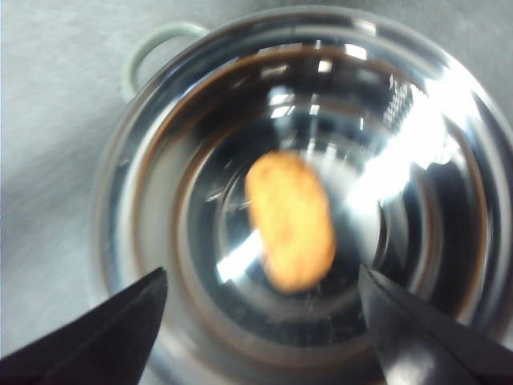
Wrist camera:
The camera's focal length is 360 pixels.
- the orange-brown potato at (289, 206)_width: 5 centimeters
